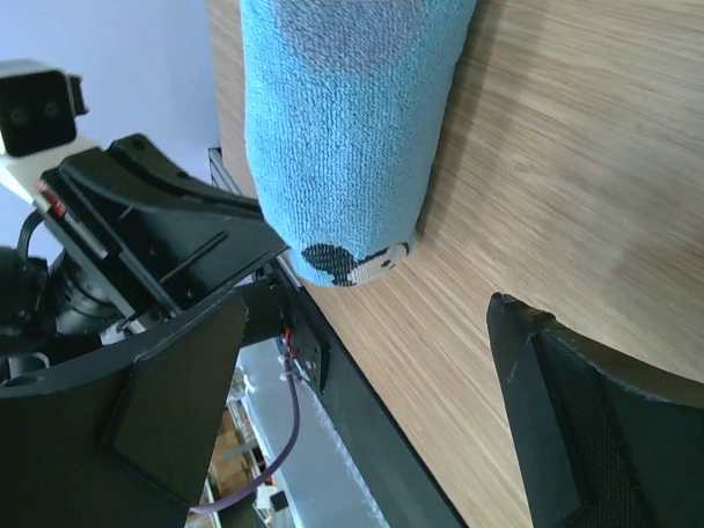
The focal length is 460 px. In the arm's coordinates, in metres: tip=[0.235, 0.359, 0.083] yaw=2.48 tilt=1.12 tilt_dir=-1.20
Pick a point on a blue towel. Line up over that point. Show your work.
Blue towel: pixel (351, 58)
Going straight down, the gripper lands at: (520, 262)
Gap right in the image ≈ -0.035 m
Gap up in the image ≈ 0.076 m
Image right, in the arm's axes = (cos(yaw), sin(yaw)) = (cos(2.48), sin(2.48)) = (-0.789, 0.614)
Image up, in the arm's axes = (-sin(yaw), cos(yaw)) = (-0.614, -0.789)
Move = gap right * image right + gap up * image up = -0.035 * (-0.789, 0.614) + 0.076 * (-0.614, -0.789) = (-0.019, -0.081) m
Target = tip + move = (0.235, 0.359) + (-0.019, -0.081) = (0.216, 0.278) m
Length of the move = sqrt((-0.019)^2 + (-0.081)^2) = 0.083 m
Lined up to begin with (within 0.02 m)? 0.083 >= 0.02, so no
